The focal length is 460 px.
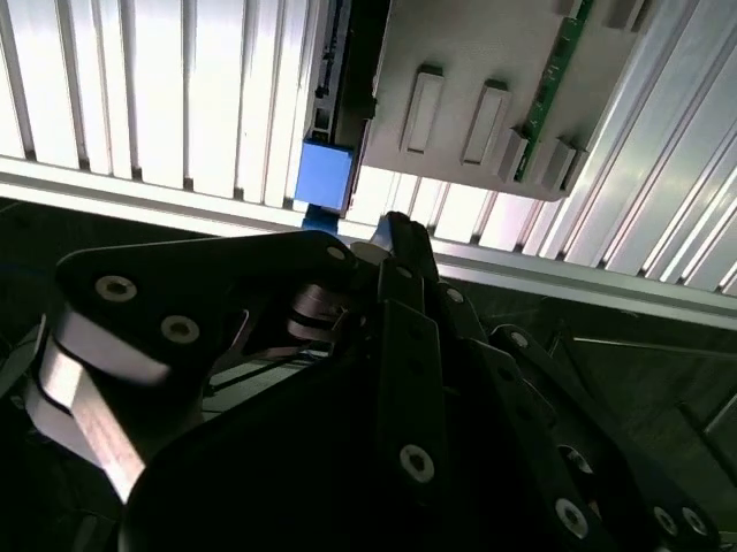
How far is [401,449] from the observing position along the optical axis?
0.222 ft

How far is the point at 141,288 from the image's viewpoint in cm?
8.0

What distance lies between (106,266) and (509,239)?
348mm

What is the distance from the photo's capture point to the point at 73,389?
0.259ft

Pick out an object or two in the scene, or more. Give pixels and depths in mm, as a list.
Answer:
- blue block (325, 174): 189 mm

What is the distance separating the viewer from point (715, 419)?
5.165 feet

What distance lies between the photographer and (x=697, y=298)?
417 mm

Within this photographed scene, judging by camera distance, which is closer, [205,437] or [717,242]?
[205,437]

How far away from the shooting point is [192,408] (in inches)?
3.03

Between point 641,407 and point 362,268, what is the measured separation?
69.43 inches

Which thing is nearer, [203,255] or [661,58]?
[203,255]

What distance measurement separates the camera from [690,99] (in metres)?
0.322

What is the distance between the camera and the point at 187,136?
0.341 metres

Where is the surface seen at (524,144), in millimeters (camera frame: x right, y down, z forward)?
(108, -89, 311)

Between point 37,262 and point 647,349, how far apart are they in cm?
186.4

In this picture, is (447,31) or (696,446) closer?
(447,31)

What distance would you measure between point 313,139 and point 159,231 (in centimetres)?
123.9

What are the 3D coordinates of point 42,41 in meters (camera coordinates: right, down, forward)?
(-0.220, -0.156, 0.304)
